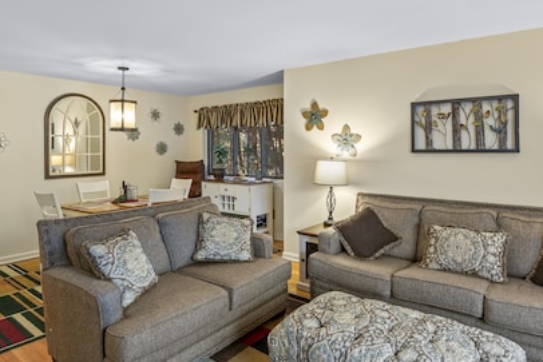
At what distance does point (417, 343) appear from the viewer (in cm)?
182

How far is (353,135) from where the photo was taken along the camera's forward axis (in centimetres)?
385

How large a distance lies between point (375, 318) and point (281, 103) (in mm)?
3432

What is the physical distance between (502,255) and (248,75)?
335cm

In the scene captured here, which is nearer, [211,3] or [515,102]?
[211,3]

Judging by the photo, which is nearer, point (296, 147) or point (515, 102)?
point (515, 102)

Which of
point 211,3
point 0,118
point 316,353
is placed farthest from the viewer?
point 0,118

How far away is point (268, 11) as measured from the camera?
252 cm

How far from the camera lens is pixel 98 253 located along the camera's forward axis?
7.36 feet

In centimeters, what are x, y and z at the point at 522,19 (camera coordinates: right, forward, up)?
(188, 260, 121)

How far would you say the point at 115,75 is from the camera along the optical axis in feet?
15.2

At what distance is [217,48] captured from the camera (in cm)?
342

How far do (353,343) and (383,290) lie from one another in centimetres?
97

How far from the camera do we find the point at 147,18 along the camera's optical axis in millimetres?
2667

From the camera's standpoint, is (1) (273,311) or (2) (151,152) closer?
(1) (273,311)

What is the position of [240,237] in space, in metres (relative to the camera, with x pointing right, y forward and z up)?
(-0.25, 3.03, -0.45)

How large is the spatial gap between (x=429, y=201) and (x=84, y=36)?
3.36m

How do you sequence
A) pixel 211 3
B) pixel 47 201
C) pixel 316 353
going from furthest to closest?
1. pixel 47 201
2. pixel 211 3
3. pixel 316 353

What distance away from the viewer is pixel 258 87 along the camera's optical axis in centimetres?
533

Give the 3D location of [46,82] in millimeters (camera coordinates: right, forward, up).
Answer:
(-2881, 4763, 1283)

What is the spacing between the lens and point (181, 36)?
3092mm

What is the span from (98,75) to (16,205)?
1877 mm

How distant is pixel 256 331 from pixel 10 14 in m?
2.91
